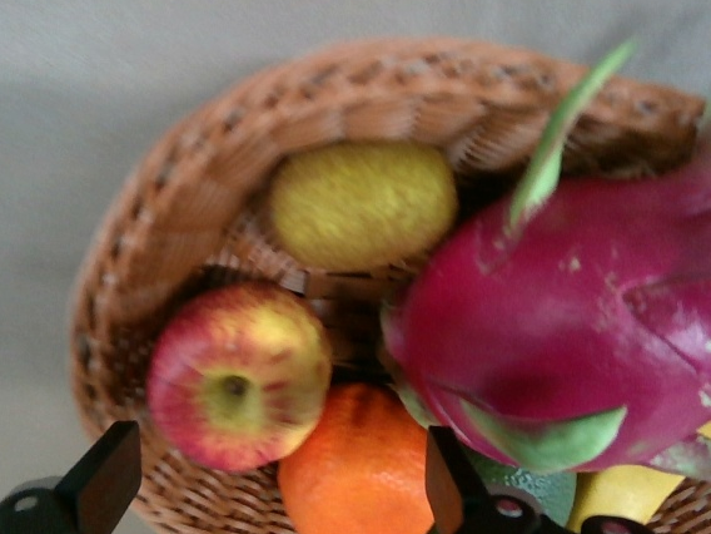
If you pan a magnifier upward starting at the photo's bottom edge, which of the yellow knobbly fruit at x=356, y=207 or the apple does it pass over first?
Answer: the apple
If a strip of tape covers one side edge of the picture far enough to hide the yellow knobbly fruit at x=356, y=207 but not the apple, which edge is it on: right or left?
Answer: right
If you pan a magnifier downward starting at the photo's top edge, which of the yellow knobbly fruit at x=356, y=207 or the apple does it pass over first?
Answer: the yellow knobbly fruit
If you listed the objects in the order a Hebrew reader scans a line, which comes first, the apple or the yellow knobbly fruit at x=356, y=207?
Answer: the yellow knobbly fruit
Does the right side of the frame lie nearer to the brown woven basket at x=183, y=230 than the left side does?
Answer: no
